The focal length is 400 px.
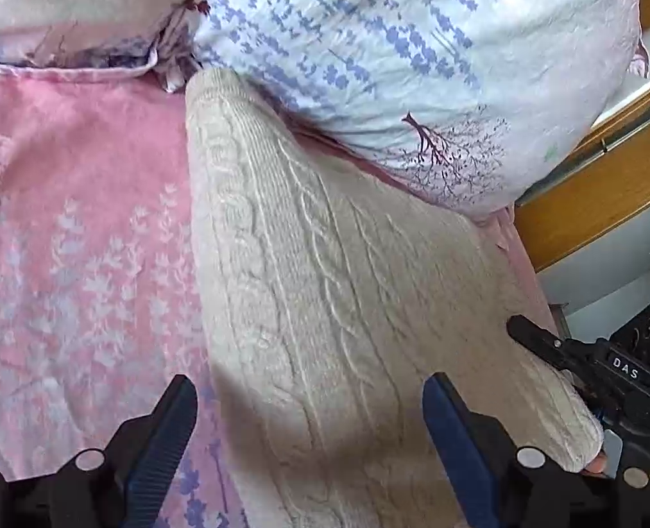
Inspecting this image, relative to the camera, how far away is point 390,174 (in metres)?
0.315

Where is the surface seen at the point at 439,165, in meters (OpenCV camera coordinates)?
(0.090, -0.078, 0.294)

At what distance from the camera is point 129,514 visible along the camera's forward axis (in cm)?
5.9

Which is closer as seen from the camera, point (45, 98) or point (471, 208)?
point (45, 98)

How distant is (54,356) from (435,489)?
0.161 m

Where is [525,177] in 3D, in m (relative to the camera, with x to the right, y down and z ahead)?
(0.189, -0.083, 0.332)

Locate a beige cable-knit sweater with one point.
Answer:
(326, 313)

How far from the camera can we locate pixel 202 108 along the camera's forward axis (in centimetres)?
19.1

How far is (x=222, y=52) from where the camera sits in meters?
0.194

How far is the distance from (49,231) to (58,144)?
0.047m

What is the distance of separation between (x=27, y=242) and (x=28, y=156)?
4.3cm

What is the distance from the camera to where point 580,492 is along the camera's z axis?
63 millimetres

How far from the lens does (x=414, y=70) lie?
0.715ft

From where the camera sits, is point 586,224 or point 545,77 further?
point 586,224

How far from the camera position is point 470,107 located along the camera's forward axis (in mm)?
248

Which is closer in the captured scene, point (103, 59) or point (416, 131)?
point (103, 59)

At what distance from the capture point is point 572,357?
0.226 meters

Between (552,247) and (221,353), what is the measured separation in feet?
5.551
